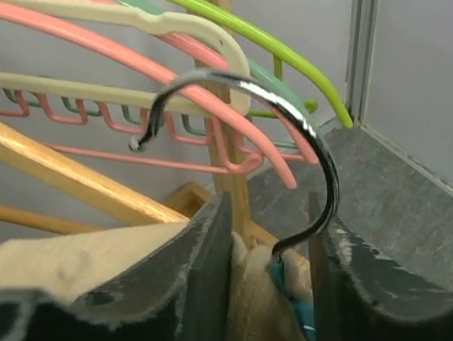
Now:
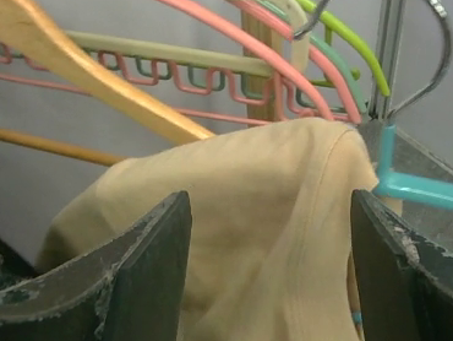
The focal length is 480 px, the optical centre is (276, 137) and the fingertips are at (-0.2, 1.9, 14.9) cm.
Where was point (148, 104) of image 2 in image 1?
[56, 164]
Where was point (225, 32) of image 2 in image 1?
[149, 74]
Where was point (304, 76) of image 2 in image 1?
[248, 116]
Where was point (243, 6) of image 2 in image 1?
[171, 41]
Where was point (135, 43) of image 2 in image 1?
[51, 82]
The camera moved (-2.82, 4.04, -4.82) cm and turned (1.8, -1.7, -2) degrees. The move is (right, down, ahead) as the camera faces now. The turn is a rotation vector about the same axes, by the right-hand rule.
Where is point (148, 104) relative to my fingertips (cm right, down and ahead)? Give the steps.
Match in image 1: (56, 164)
Lens distortion: small
Corrected for the turn = (56, 164) rotated by (-1.8, 1.7, 2) degrees = (72, 171)
Parallax in x = 72 - 148 = -76 px
Pixels from centre = 72 - 276 = -204 px
Depth = (focal length · move right - pixels from centre · move ahead) / parallax = (480 · (-2.82) - (-204) · (-4.82)) / (-76) = (-1353.6 - 983.28) / (-76) = -2336.88 / (-76) = 30.7 cm
Right of the camera = (x - centre x) · depth / focal length = (148 - 276) · 30.7 / 480 = -8.2 cm
Down from the camera = (y - centre y) · depth / focal length = (104 - 137) · 30.7 / 480 = -2.1 cm
Offset = (right, down, depth) - fingertips = (-8.2, -2.1, 30.7) - (-0.2, 1.9, 14.9) = (-8.0, -4.0, 15.8) cm
Would closing now pinch that exact spot? no
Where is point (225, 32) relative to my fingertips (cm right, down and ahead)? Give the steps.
Match in image 1: (149, 74)
Lens distortion: small
Corrected for the turn = (149, 74) rotated by (-1.8, 1.7, 2) degrees = (167, 86)
Parallax in x = 167 - 225 = -58 px
Pixels from centre = 167 - 276 = -109 px
Depth = (focal length · move right - pixels from centre · move ahead) / parallax = (480 · (-2.82) - (-109) · (-4.82)) / (-58) = (-1353.6 - 525.38) / (-58) = -1878.98 / (-58) = 32.4 cm
Right of the camera = (x - centre x) · depth / focal length = (225 - 276) · 32.4 / 480 = -3.4 cm
Down from the camera = (y - centre y) · depth / focal length = (32 - 137) · 32.4 / 480 = -7.1 cm
Offset = (right, down, depth) - fingertips = (-3.4, -7.1, 32.4) - (-0.2, 1.9, 14.9) = (-3.2, -9.0, 17.5) cm
Would closing now pinch that exact spot? no
